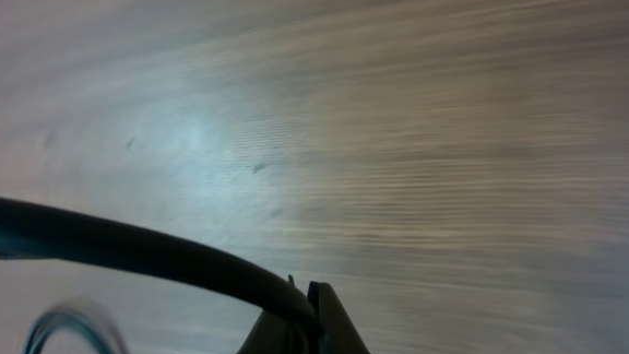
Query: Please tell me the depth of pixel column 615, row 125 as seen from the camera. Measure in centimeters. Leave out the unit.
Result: 18.1
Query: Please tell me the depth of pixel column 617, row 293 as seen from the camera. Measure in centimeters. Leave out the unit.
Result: 17.8
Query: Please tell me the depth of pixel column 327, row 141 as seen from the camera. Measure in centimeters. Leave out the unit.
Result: 23.0
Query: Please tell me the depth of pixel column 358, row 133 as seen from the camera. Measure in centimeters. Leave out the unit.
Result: 22.4
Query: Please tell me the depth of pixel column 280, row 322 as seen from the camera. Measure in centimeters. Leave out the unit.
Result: 6.9
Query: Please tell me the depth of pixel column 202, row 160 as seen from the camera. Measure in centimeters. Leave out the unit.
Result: 26.1
